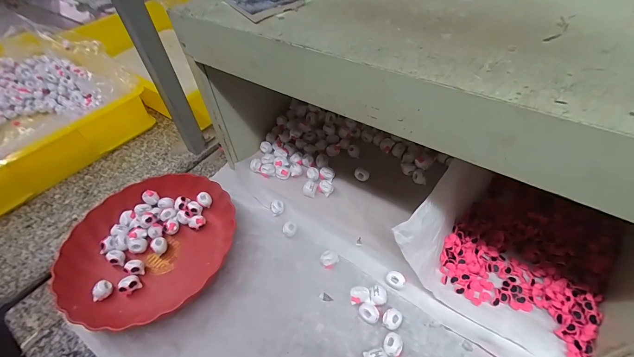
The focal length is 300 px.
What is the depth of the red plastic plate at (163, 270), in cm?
45.7
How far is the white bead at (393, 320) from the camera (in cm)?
37.6
